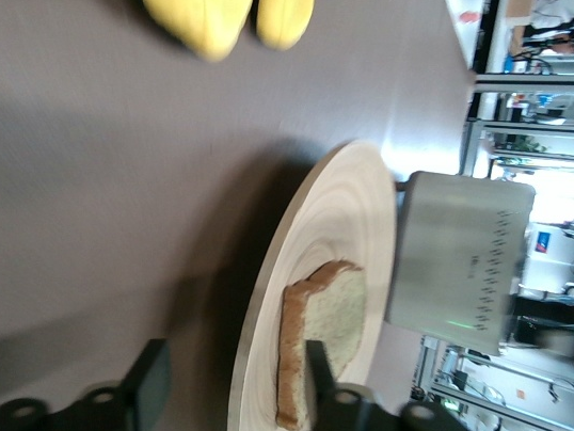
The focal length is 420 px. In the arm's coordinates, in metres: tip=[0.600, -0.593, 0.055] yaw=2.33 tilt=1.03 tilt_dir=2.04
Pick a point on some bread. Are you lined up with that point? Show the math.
Bread: pixel (323, 306)
Spot straight below the gripper: (140, 336)
Offset right in the picture ≈ 0.141 m
Offset up in the picture ≈ -0.049 m, ignoring height (the point only appears above the landing spot because of the viewpoint)
Picture right, in the arm's axes = (cos(yaw), sin(yaw)) = (cos(2.33), sin(2.33)) = (-0.688, 0.725)
Picture up, in the arm's axes = (-sin(yaw), cos(yaw)) = (-0.725, -0.688)
Move = offset right × picture right + offset up × picture up = 0.141 × (-0.688, 0.725) + (-0.049) × (-0.725, -0.688) = (-0.061, 0.136) m
Target = tip + move = (0.600, -0.593) + (-0.061, 0.136) = (0.539, -0.457) m
Length of the move = √((-0.061)² + 0.136²) = 0.149 m
Lined up (within 0.02 m)? 0.149 ≥ 0.02, so no
